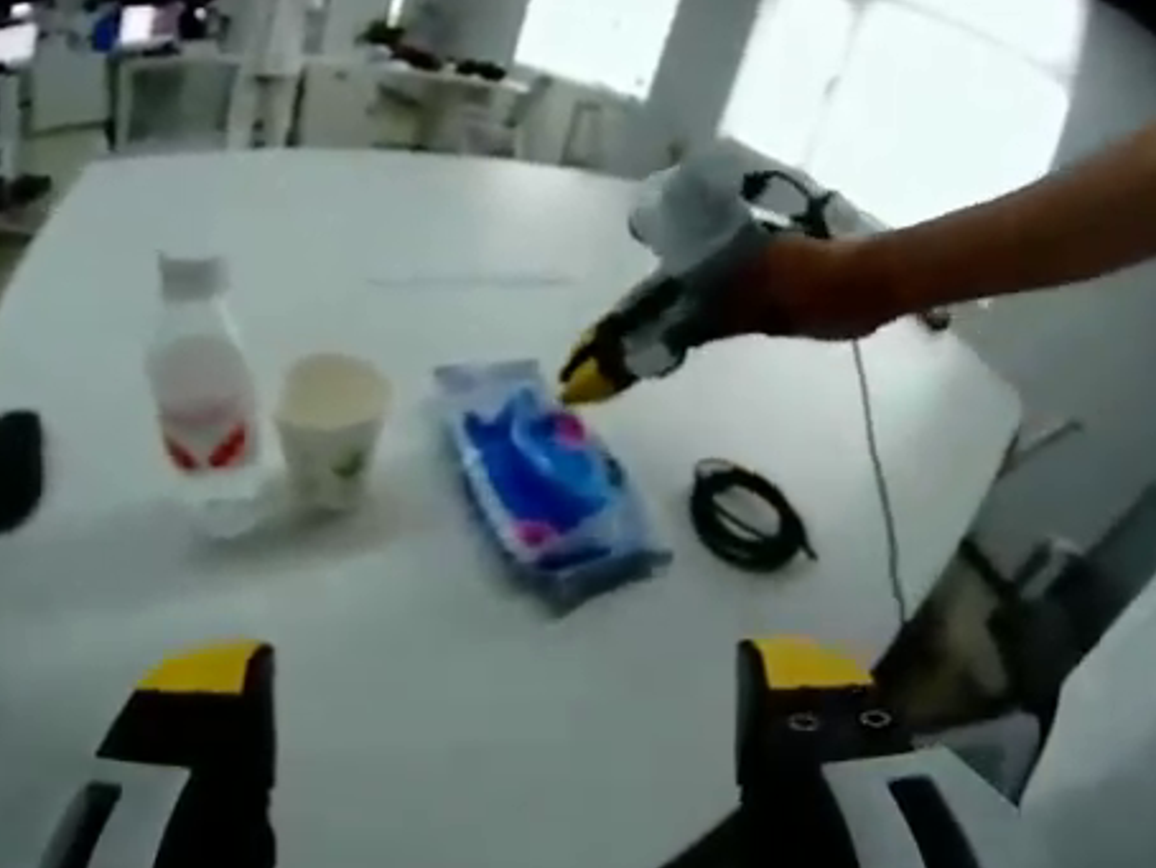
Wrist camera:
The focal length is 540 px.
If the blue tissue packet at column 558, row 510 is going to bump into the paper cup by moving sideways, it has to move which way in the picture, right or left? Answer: Left.
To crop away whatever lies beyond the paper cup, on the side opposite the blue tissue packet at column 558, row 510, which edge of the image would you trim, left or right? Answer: Left.
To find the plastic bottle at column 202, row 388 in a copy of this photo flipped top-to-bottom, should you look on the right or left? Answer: Left.
